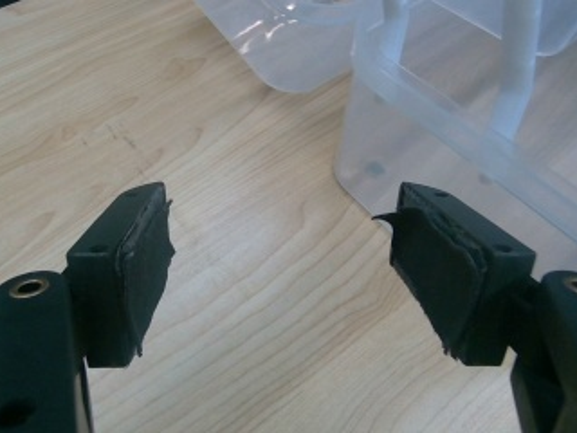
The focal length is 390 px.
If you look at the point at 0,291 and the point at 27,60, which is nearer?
the point at 0,291

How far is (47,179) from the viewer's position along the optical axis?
0.254 m

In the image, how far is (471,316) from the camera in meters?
0.081

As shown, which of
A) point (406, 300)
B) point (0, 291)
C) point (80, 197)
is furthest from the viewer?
point (80, 197)

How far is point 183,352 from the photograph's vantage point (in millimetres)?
205

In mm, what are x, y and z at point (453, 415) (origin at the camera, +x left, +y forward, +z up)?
(-81, 200, -99)

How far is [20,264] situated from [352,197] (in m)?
0.211

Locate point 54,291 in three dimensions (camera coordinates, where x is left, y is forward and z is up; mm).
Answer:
(42, 67, -13)

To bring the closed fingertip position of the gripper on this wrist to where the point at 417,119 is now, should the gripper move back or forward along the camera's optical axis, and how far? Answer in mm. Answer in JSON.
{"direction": "forward", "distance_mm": 58}

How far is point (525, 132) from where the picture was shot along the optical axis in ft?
0.970

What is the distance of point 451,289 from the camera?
86mm

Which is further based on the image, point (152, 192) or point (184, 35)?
point (184, 35)

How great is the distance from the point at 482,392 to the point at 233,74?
27.0cm

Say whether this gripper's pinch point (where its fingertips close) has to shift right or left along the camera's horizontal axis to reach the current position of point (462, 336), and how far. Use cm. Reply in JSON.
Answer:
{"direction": "right", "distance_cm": 3.6}

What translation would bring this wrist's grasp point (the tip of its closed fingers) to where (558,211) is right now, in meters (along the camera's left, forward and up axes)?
(-0.096, 0.033, 0.009)

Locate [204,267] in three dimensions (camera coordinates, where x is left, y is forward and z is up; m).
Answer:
(0.050, 0.230, -0.031)

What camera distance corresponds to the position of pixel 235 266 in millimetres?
232

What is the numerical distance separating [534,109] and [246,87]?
0.218 metres

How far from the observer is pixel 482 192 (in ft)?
0.576

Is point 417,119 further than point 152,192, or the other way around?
point 417,119

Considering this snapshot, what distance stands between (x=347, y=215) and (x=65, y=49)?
0.277m

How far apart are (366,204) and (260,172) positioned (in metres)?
0.073

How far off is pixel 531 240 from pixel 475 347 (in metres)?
0.111

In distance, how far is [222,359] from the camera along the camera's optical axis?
0.205 meters

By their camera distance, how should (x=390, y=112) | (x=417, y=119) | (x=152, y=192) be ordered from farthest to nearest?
(x=390, y=112) > (x=417, y=119) > (x=152, y=192)

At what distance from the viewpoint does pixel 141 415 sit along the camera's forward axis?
0.620ft

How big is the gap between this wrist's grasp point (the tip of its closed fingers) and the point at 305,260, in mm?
124
